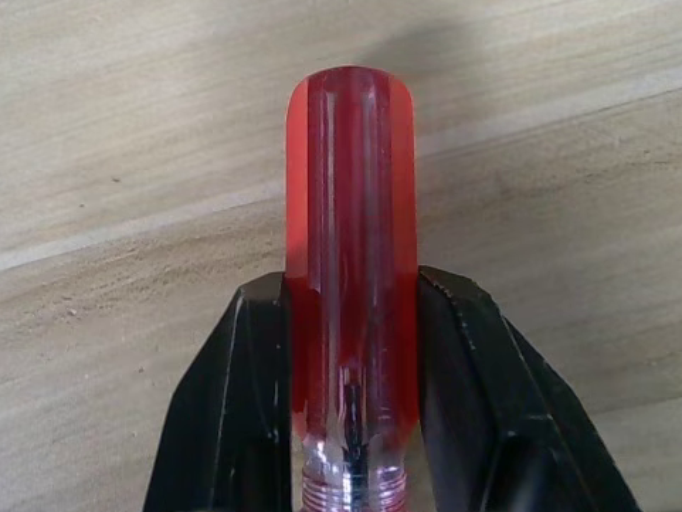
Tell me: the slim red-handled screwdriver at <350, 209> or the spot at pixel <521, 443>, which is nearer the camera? Pretty sure it's the spot at pixel <521, 443>.
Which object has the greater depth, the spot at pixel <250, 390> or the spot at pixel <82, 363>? The spot at pixel <82, 363>, I'd say.
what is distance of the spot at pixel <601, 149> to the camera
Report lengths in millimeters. Looks like 114 mm.
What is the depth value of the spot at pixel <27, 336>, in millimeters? 112 mm, roughly.
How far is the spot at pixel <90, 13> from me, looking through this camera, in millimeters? Maybe 119 mm.
